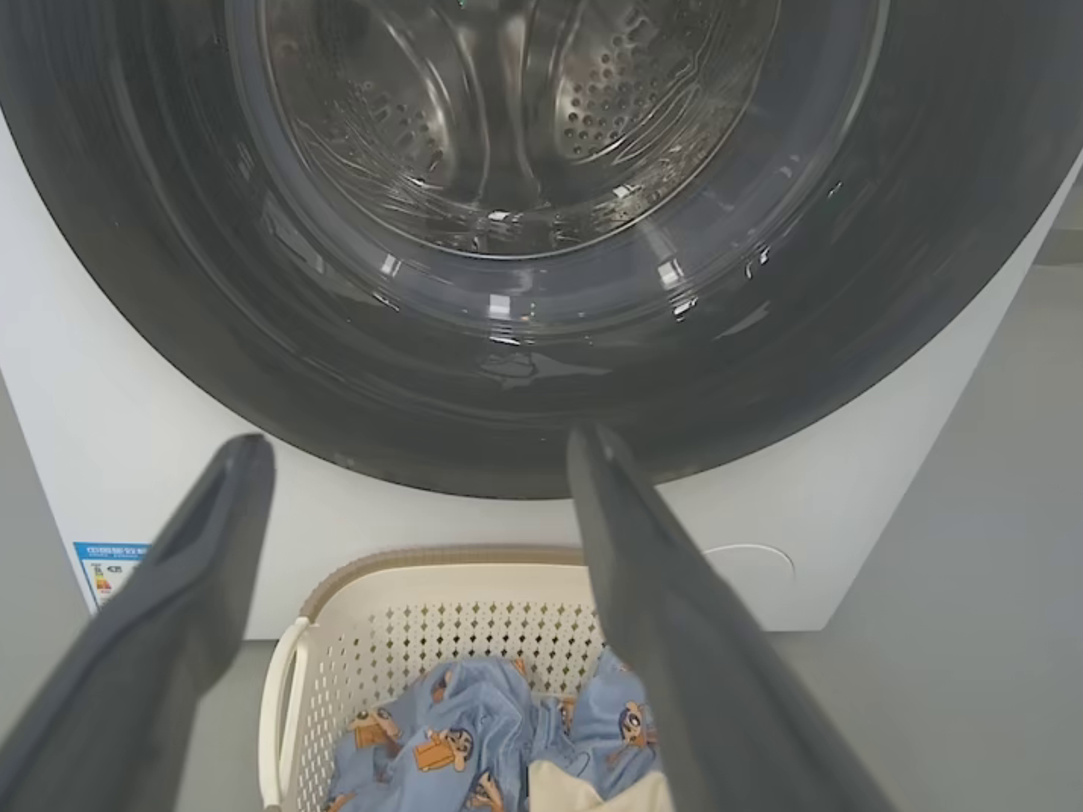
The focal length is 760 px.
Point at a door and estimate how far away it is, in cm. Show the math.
Position in the image: (991, 167)
Edges: (17, 144), (1082, 144)
Apparent size = 1082 - 17 = 1065 px
Actual size ≈ 45.9 cm
Depth = focal length * actual size / apparent size = 760 * 45.9 / 1065 = 32.8 cm
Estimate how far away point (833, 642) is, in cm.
60.4
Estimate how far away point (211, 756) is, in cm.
50.3
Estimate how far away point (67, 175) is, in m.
0.328
